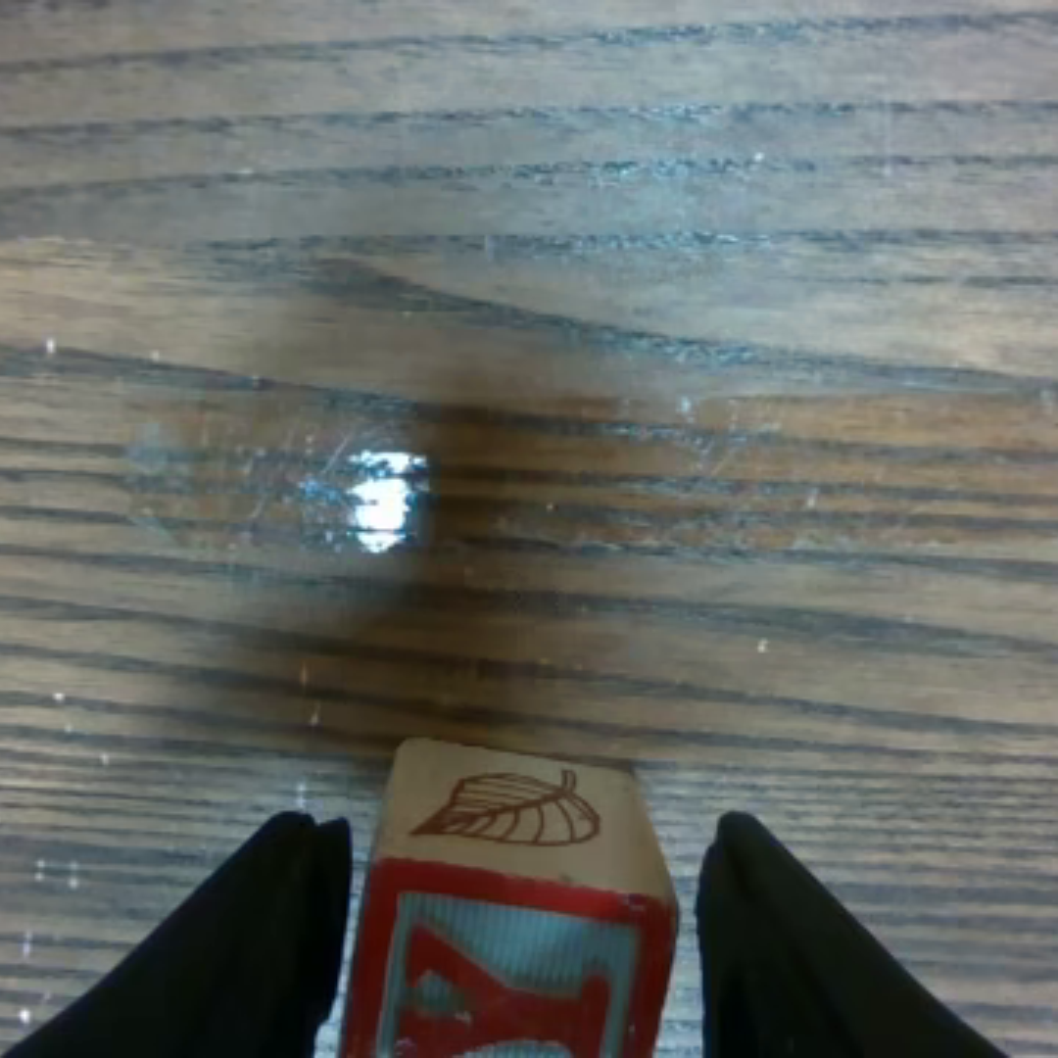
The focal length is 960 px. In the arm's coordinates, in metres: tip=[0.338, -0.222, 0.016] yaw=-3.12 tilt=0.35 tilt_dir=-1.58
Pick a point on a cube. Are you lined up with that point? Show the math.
Cube: pixel (518, 921)
Spot straight below the gripper: (482, 869)
Gap right in the image ≈ 0.003 m
Gap up in the image ≈ 0.000 m
Image right, in the arm's axes = (cos(yaw), sin(yaw)) = (cos(-3.12), sin(-3.12)) = (-1.000, -0.022)
Image up, in the arm's axes = (-sin(yaw), cos(yaw)) = (0.022, -1.000)
Move = gap right * image right + gap up * image up = 0.003 * (-1.000, -0.022) + 0.000 * (0.022, -1.000) = (-0.003, 0.000) m
Target = tip + move = (0.338, -0.222) + (-0.003, 0.000) = (0.335, -0.222) m
Length of the move = sqrt((-0.003)^2 + 0.000^2) = 0.003 m
Lined up (within 0.02 m)? 0.003 < 0.02, so yes
